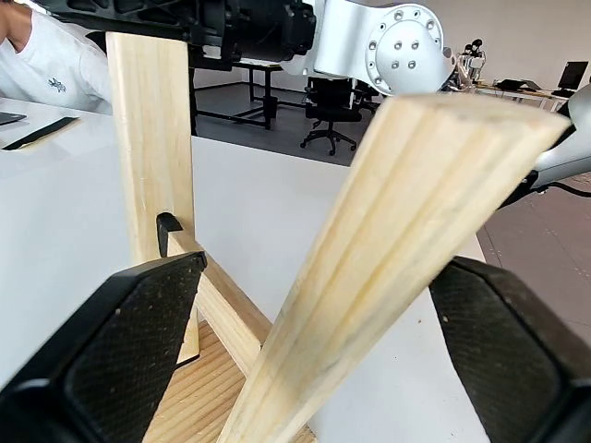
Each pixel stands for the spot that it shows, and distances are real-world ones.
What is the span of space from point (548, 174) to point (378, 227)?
332 mm

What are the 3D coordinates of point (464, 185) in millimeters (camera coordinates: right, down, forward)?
(38, -13, 67)

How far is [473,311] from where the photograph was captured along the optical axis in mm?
69

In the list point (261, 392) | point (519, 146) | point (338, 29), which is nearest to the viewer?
point (519, 146)

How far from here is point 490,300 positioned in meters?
0.063

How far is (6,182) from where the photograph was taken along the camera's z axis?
1.560ft

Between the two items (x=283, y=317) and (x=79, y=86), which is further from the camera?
(x=79, y=86)

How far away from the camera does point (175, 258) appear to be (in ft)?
0.277

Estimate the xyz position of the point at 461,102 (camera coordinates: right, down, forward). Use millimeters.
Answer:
(38, -33, 68)

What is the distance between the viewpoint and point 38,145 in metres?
0.612

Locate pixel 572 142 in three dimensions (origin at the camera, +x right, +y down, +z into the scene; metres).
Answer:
(0.266, -0.097, 0.275)

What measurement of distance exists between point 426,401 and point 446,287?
207 mm

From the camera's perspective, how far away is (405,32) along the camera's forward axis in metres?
0.214

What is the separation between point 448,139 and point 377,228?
2.7 cm

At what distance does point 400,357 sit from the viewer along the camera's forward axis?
0.268 m

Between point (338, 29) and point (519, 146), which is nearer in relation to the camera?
point (519, 146)

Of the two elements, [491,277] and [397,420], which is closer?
[491,277]

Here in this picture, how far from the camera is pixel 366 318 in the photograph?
2.96 inches

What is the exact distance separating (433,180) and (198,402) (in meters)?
0.221

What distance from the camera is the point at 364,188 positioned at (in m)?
0.076

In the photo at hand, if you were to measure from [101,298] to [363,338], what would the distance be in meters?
0.064

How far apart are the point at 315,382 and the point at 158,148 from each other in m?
0.153

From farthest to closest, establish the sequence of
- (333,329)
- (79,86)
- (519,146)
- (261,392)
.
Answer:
1. (79,86)
2. (261,392)
3. (333,329)
4. (519,146)
